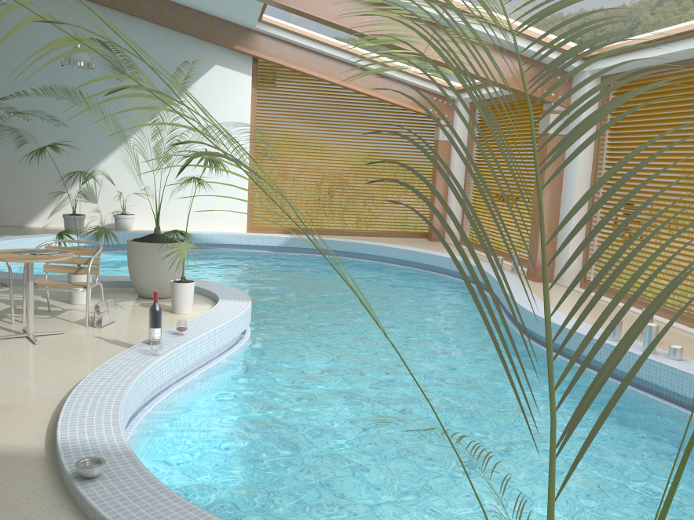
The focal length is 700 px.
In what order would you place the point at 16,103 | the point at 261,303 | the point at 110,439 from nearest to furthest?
the point at 110,439, the point at 261,303, the point at 16,103

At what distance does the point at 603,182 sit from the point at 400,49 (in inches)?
350

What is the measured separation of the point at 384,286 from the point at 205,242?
4.61 m

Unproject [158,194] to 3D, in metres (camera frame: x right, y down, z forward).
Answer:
(-3.88, -1.34, 14.31)

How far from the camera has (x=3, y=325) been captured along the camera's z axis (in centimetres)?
630

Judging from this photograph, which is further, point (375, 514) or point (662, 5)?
point (662, 5)

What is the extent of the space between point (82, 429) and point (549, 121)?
8150 millimetres

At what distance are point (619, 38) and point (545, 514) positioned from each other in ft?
53.8

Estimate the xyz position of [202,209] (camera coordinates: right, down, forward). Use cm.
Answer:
(-302, -105, 1452)

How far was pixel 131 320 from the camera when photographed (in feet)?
22.2

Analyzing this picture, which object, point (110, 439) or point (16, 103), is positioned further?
point (16, 103)

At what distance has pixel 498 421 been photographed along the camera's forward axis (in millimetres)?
5294

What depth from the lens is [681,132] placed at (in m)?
8.48

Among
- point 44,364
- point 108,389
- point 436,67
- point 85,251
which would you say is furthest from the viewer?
point 85,251

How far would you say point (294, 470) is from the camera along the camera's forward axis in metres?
4.27

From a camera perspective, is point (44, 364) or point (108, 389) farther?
point (44, 364)

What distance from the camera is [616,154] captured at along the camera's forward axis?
9.72 meters

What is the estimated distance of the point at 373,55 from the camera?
46.2 ft

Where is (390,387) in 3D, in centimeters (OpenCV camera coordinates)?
(37, 109, 598)

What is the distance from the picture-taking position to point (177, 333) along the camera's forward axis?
605 cm

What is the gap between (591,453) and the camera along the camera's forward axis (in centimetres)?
478

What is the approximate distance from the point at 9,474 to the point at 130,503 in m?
0.83

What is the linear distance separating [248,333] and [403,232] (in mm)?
8579
